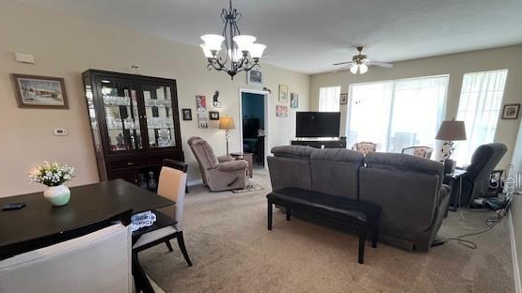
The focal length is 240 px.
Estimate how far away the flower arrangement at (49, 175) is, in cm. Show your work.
Edge pixels: (29, 174), (74, 174)
Actual size: about 29.4 cm
Apparent size = 74 - 29 = 45 px
Distance = focal length * actual size / apparent size = 240 * 29.4 / 45 = 156.8 cm
